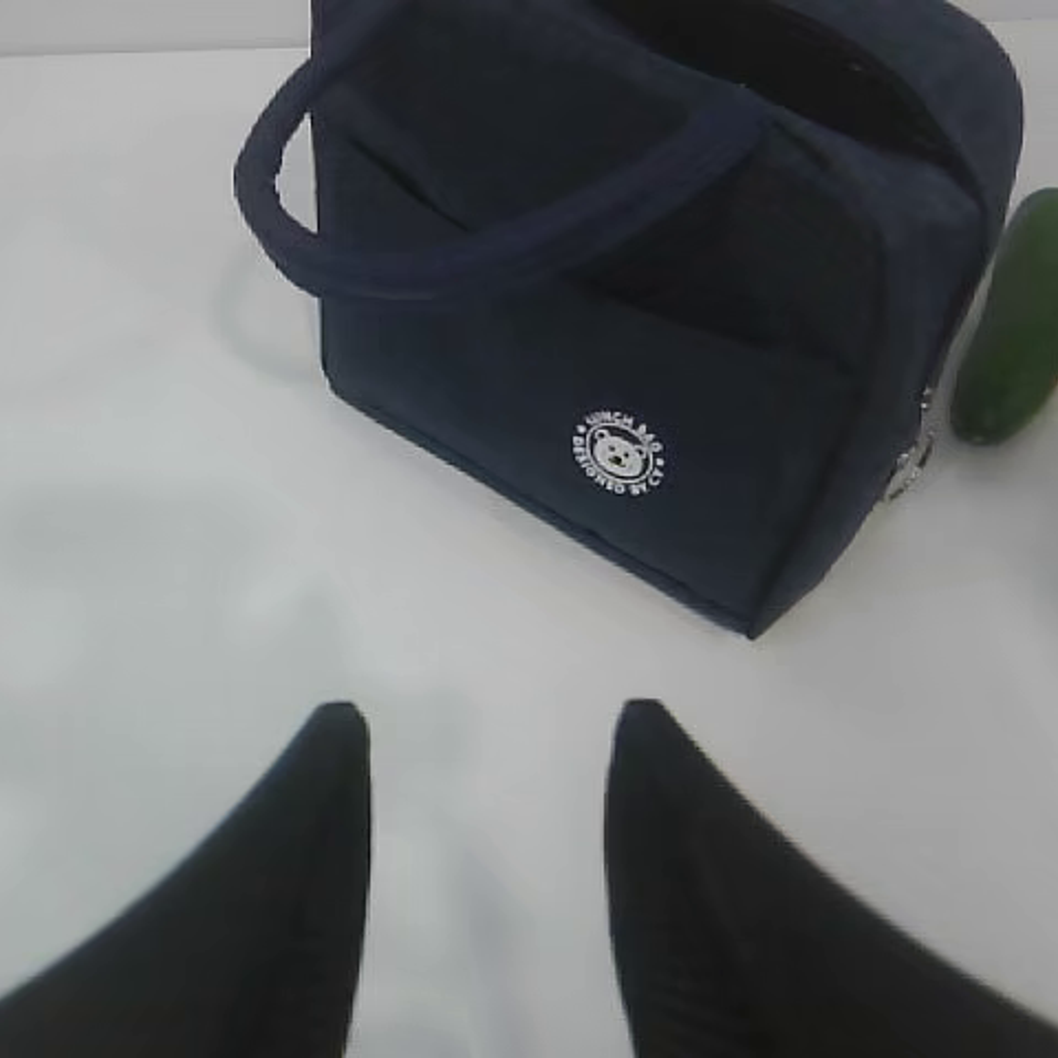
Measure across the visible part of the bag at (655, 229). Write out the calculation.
Real span ≈ 21.1 cm
Edges: (304, 63), (946, 366)
Span in the image = √((946 − 304)² + (366 − 63)²) = 710 px
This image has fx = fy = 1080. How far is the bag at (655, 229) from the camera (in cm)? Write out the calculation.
Depth = focal length × real span ÷ span in the image = 1080 × 21.1 ÷ 710 = 32.1 cm
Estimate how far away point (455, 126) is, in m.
0.328
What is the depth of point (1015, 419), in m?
0.422
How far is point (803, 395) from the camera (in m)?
0.309
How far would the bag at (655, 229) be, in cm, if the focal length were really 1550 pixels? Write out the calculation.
Depth = focal length × real span ÷ span in the image = 1550 × 21.1 ÷ 710 = 46.1 cm
